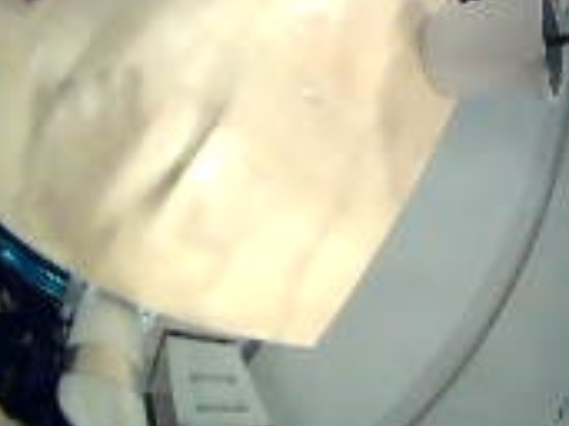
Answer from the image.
In this image, the depth of the spot at (467, 204) is roughly 63 centimetres.
Comparing how far the spot at (214, 198) and the spot at (121, 71) are from the camera, the farther is the spot at (214, 198).
Of the spot at (114, 261) and the spot at (474, 294), the camera is closer to the spot at (114, 261).
The distance between the camera and the spot at (524, 351) comes out to 39 centimetres.
